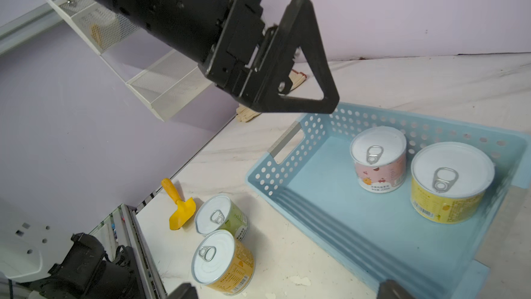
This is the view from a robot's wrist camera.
The separation between the fingertips and the yellow can near (452, 168) measures 10 in.
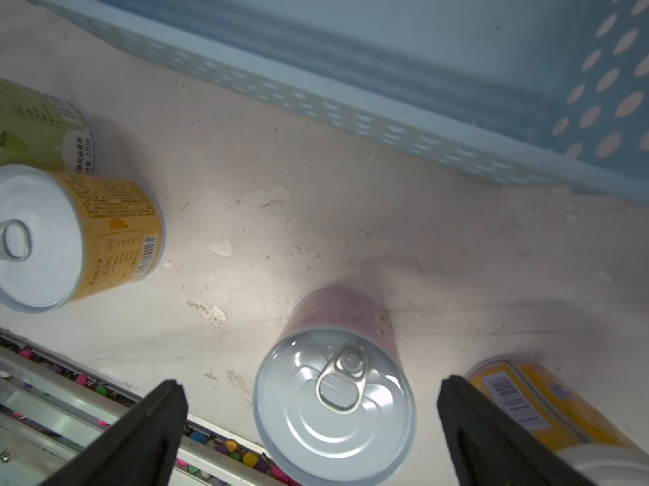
The separation between the fingertips and the yellow can near (66, 235) measures 6 in.
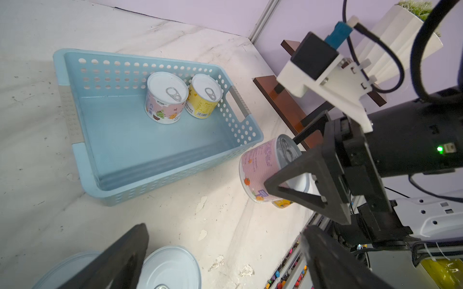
The separation between the fingertips and the yellow can near (205, 95) measures 12 in.
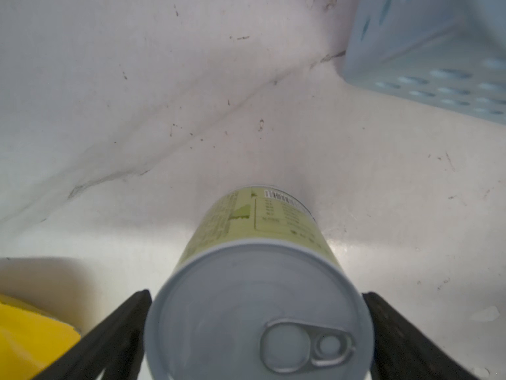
The separation between the fingertips and the can near (259, 311) measures 1 in.
